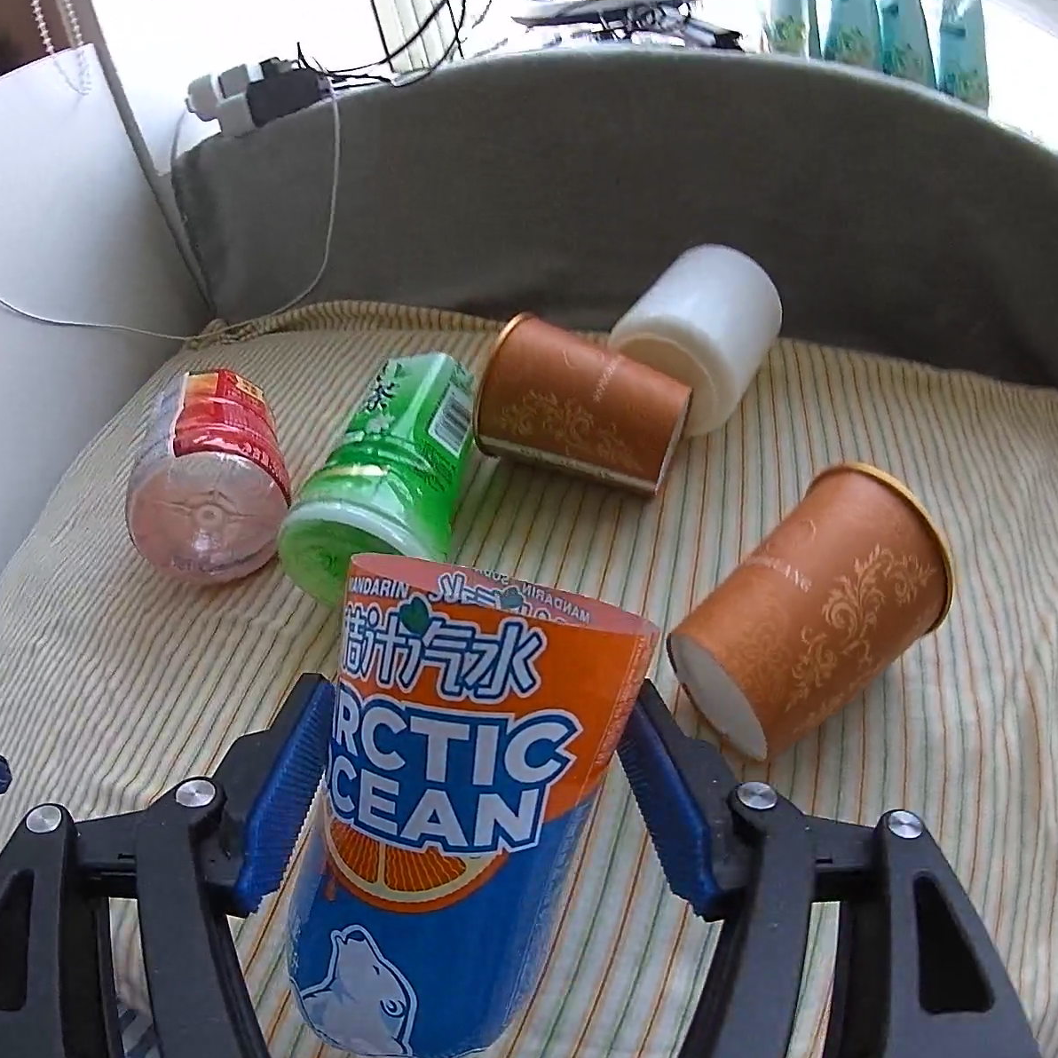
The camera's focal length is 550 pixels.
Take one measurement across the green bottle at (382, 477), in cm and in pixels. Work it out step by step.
Real size ~ 5.5 cm
Edge pixels: (335, 446), (450, 521)
Apparent size = sqrt((450 - 335)**2 + (521 - 446)**2) = 137 px
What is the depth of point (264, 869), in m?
0.068
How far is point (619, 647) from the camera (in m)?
0.084
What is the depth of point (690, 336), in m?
0.214
